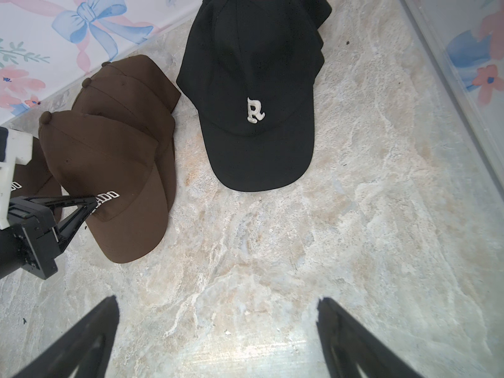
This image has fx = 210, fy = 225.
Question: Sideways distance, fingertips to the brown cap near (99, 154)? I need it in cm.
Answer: left by 16.7

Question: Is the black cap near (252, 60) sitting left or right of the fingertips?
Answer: right

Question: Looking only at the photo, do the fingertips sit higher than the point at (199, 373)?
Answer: yes

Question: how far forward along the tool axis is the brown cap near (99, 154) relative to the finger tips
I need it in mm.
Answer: 213

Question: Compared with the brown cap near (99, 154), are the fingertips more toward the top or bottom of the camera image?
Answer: bottom

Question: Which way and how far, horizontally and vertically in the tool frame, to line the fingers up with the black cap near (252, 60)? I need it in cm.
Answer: right by 3.4, up by 10.2

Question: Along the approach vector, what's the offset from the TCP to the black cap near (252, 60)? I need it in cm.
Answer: 21.7

